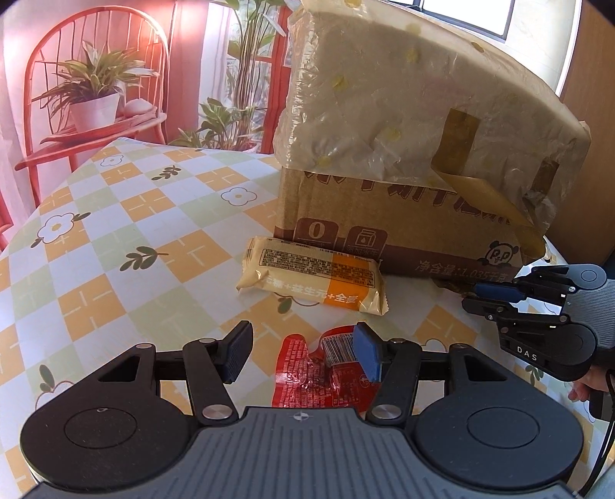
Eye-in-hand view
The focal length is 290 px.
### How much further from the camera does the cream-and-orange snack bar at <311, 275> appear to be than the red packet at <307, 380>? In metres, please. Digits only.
0.051

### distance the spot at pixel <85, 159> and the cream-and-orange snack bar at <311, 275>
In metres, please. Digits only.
0.728

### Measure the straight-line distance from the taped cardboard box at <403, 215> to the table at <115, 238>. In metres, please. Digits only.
0.280

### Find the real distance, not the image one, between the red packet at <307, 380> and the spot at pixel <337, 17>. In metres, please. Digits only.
0.231

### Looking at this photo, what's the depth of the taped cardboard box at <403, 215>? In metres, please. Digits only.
0.228

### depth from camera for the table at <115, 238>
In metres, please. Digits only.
0.253

